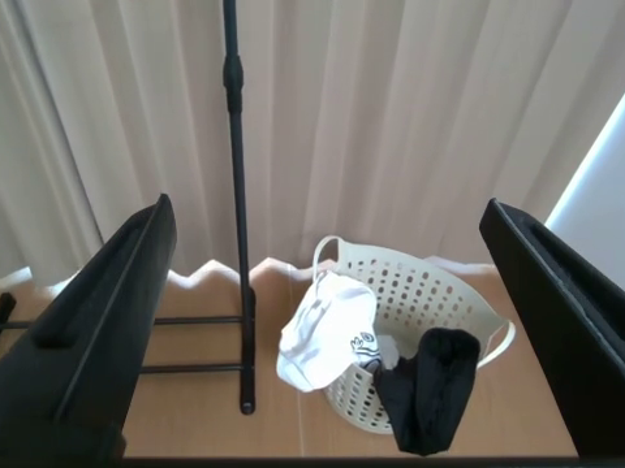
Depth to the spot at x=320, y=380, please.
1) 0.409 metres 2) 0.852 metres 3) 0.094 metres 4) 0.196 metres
2
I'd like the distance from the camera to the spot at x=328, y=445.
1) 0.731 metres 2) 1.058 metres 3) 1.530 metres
2
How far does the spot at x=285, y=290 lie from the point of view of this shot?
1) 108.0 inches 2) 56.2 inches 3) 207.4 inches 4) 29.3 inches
2
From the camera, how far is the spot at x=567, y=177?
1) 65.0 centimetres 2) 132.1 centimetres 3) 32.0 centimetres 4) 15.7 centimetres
2
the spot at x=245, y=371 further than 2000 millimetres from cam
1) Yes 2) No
2
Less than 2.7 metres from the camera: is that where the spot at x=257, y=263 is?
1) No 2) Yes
2
